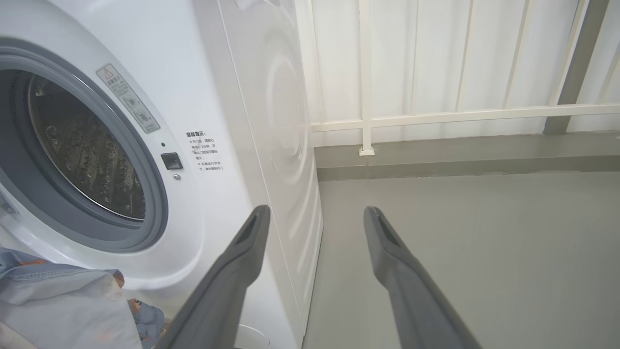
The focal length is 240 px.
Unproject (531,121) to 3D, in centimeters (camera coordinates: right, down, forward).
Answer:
(103.2, -34.1, 107.9)

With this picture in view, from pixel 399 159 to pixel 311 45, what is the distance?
2.081 ft

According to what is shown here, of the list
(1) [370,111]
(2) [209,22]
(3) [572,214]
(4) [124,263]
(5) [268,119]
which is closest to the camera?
(2) [209,22]

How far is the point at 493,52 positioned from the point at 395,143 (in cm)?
53.8

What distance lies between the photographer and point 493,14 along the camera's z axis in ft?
2.831

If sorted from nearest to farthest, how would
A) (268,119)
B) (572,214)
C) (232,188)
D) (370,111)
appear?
(232,188) → (268,119) → (572,214) → (370,111)

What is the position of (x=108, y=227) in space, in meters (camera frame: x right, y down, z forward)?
(-0.384, 0.063, 0.441)

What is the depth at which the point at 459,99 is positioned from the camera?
102.4cm

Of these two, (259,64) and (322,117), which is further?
(322,117)

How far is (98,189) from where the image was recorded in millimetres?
474

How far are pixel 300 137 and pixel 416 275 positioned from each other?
510mm

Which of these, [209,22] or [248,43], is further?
[248,43]

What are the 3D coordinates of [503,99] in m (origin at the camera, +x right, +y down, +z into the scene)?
(0.832, -0.412, 1.005)

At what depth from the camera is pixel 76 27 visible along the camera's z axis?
8.91 inches

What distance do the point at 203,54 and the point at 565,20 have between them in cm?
133.3

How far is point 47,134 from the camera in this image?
0.413 m

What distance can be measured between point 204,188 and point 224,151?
0.062 meters

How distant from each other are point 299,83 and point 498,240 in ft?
2.363

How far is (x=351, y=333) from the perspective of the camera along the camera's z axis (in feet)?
1.747

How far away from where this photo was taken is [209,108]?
236 millimetres

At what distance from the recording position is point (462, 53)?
3.107ft

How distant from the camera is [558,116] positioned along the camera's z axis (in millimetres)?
1025

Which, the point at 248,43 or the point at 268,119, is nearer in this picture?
the point at 248,43
